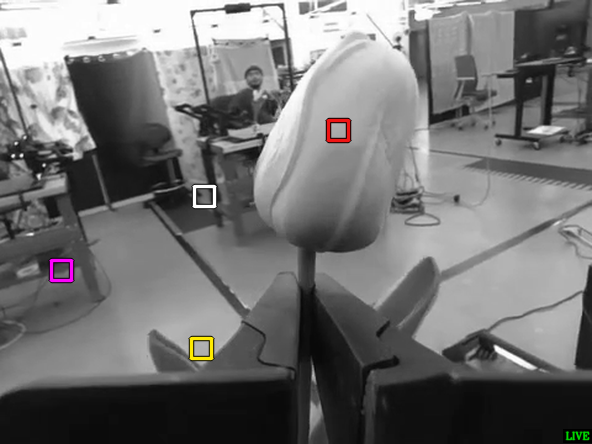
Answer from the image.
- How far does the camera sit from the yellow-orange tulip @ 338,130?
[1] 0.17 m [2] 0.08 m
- 2
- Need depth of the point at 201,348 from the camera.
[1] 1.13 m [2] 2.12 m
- 2
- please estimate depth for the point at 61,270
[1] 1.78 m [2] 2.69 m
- 2
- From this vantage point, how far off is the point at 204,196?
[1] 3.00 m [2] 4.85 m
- 2
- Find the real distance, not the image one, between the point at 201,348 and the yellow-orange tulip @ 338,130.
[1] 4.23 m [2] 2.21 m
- 2
